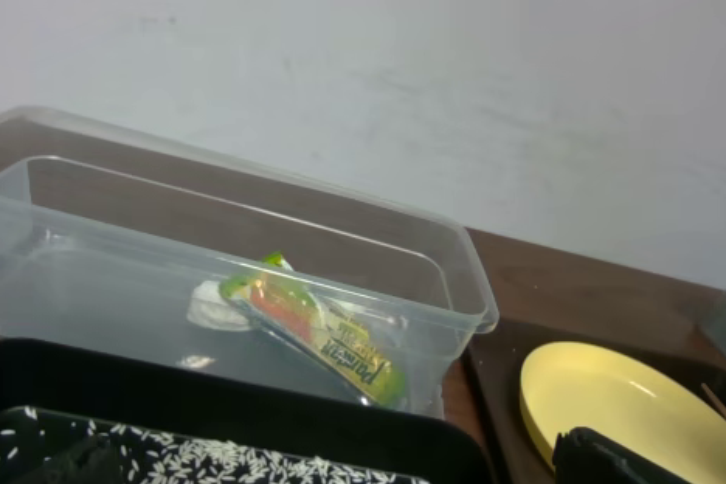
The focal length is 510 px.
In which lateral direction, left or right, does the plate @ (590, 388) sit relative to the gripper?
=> right
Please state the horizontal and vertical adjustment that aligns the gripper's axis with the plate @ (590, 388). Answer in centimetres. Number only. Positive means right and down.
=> 20.7, 18.5
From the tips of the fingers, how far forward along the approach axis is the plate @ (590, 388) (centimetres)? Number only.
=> 25.6
